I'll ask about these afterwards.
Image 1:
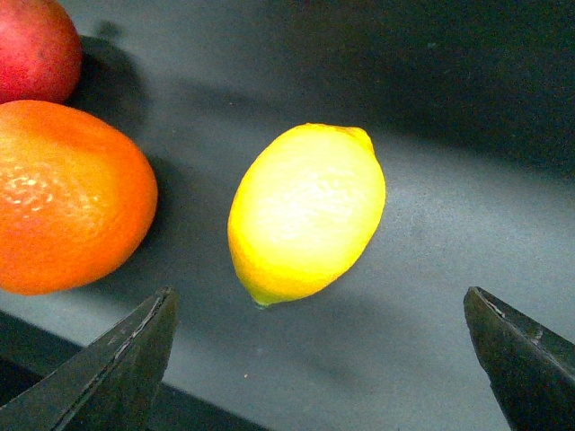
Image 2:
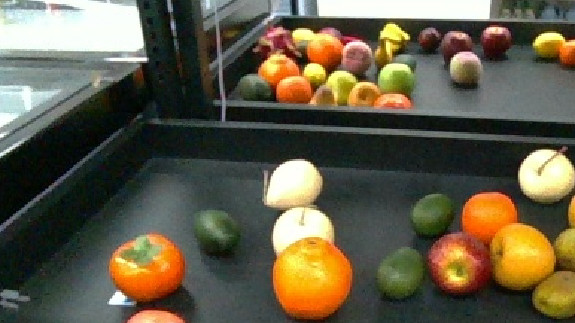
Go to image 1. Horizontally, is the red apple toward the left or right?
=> left
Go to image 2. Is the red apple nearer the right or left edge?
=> right
